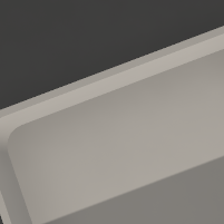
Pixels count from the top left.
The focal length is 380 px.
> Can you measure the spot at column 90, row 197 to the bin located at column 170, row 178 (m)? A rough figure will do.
Roughly 0.07 m
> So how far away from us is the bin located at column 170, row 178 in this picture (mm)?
Roughly 317 mm
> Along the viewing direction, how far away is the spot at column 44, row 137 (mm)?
Roughly 325 mm
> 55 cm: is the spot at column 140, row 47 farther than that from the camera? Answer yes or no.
No
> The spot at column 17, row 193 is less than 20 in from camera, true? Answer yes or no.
Yes
